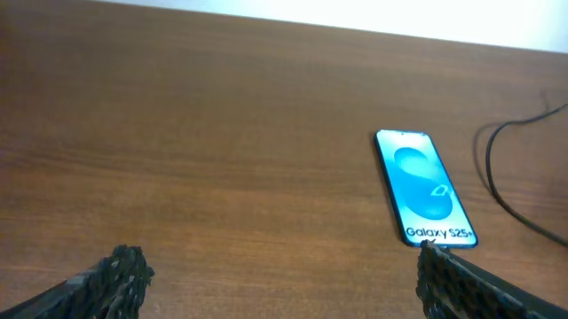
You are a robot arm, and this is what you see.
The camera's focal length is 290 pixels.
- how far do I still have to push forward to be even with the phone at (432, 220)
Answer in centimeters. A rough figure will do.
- ~17 cm
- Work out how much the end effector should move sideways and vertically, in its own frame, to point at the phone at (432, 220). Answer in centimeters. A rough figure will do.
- 15 cm right and 11 cm down
